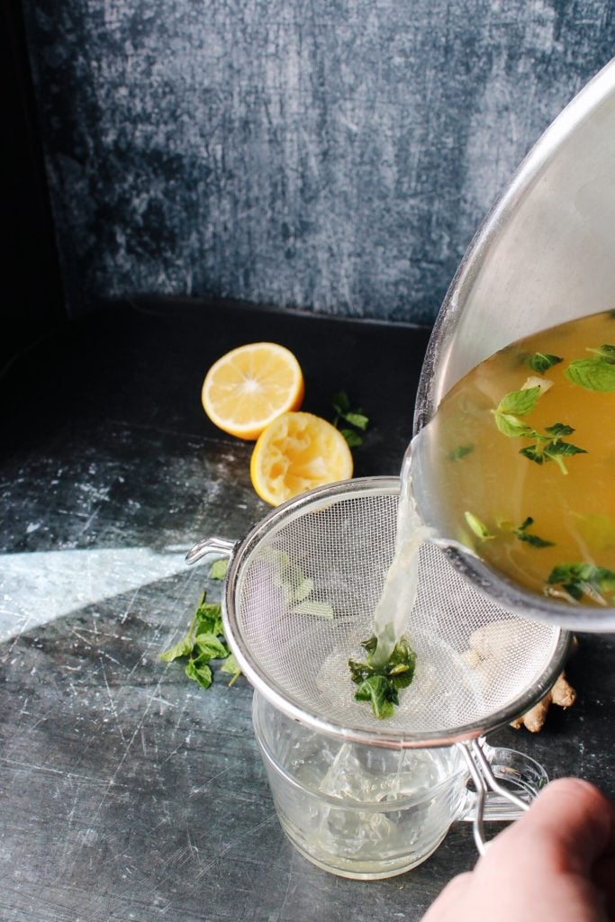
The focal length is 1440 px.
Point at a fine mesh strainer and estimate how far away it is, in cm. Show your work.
Position in the image: (334, 613)
Edge pixels: (203, 541), (525, 709)
Size in the image = sqrt((525 - 203)**2 + (709 - 541)**2) = 363 px
Physical size ~ 15.6 cm
Depth = focal length * physical size / size in the image = 1440 * 15.6 / 363 = 61.9 cm
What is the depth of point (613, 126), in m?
0.548
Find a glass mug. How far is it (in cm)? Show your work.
Position in the image: (375, 794)
Edge pixels: (269, 785), (521, 810)
Size in the image = sqrt((521 - 269)**2 + (810 - 785)**2) = 253 px
Physical size ~ 10.1 cm
Depth = focal length * physical size / size in the image = 1440 * 10.1 / 253 = 57.5 cm
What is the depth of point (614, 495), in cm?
54.2
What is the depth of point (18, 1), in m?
0.773
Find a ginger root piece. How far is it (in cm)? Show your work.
Position in the image: (498, 651)
Edge pixels: (474, 631), (565, 707)
Size in the image = sqrt((565 - 474)**2 + (707 - 631)**2) = 119 px
Physical size ~ 5.0 cm
Depth = focal length * physical size / size in the image = 1440 * 5.0 / 119 = 60.5 cm
